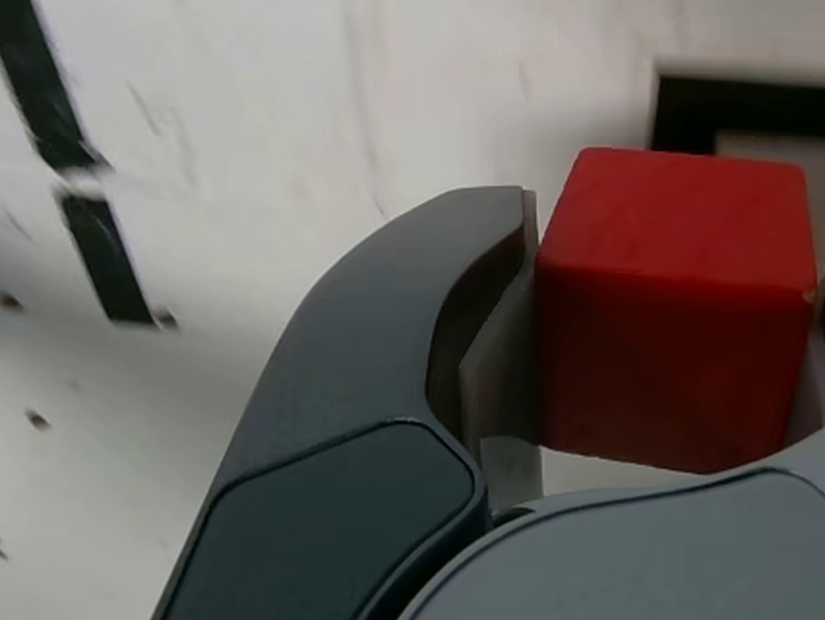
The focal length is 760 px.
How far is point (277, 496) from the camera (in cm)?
7.0
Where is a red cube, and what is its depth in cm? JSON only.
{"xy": [678, 305], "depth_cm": 10.6}
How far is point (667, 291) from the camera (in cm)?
10.6
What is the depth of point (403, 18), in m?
0.191
